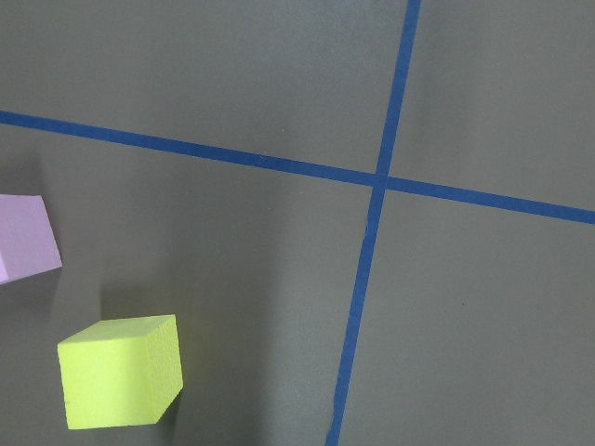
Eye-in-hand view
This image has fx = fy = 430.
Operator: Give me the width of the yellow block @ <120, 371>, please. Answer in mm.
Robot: approx. 87 millimeters
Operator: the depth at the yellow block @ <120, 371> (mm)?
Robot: approx. 285 millimeters
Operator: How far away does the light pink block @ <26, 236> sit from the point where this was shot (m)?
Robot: approx. 0.317 meters
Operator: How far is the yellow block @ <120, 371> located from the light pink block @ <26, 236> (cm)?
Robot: approx. 12.6 centimeters
